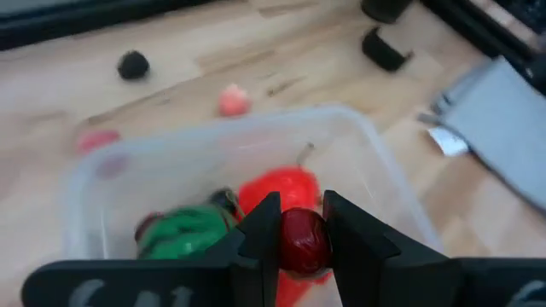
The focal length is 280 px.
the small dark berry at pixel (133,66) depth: 243 millimetres
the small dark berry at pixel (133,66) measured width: 27 millimetres
